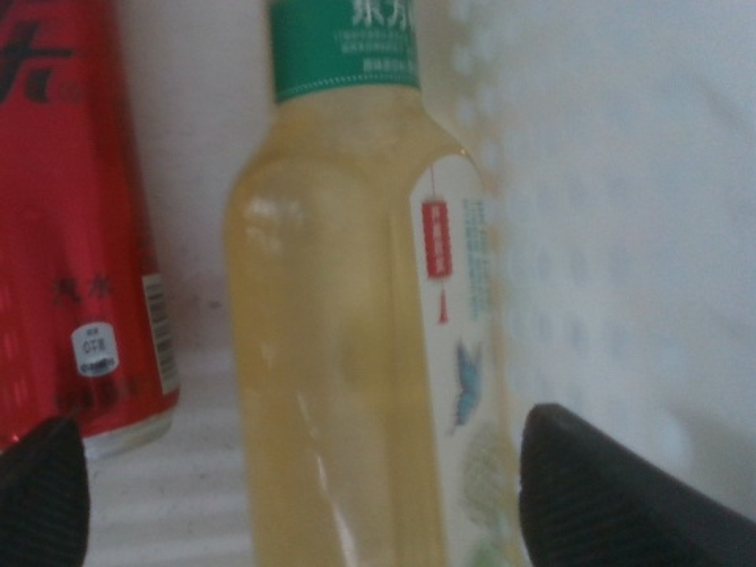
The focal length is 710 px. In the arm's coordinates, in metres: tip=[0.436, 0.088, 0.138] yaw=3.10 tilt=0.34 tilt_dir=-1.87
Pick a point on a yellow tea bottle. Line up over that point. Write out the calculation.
Yellow tea bottle: pixel (356, 315)
Spot straight below the gripper: (279, 411)
Gap right in the picture: about 0.018 m
Gap up in the picture: about 0.022 m
Picture right, in the arm's axes = (cos(yaw), sin(yaw)) = (cos(3.10), sin(3.10)) = (-0.999, 0.042)
Picture up, in the arm's axes = (-sin(yaw), cos(yaw)) = (-0.042, -0.999)
Move = gap right * picture right + gap up * picture up = 0.018 * (-0.999, 0.042) + 0.022 * (-0.042, -0.999) = (-0.019, -0.021) m
Goal = tip + move = (0.436, 0.088) + (-0.019, -0.021) = (0.417, 0.067) m
Distance to move = sqrt((-0.019)^2 + (-0.021)^2) = 0.028 m
Lined up to begin with (within 0.02 m)? 0.028 >= 0.02, so no
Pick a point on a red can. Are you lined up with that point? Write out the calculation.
Red can: pixel (43, 221)
Spot straight below the gripper: (279, 411)
Gap right in the picture: about -0.054 m
Gap up in the picture: about 0.046 m
Picture right, in the arm's axes = (cos(yaw), sin(yaw)) = (cos(3.10), sin(3.10)) = (-0.999, 0.042)
Picture up, in the arm's axes = (-sin(yaw), cos(yaw)) = (-0.042, -0.999)
Move = gap right * picture right + gap up * picture up = -0.054 * (-0.999, 0.042) + 0.046 * (-0.042, -0.999) = (0.052, -0.048) m
Goal = tip + move = (0.436, 0.088) + (0.052, -0.048) = (0.488, 0.040) m
Distance to move = sqrt(0.052^2 + (-0.048)^2) = 0.071 m
Lined up (within 0.02 m)? 0.071 >= 0.02, so no
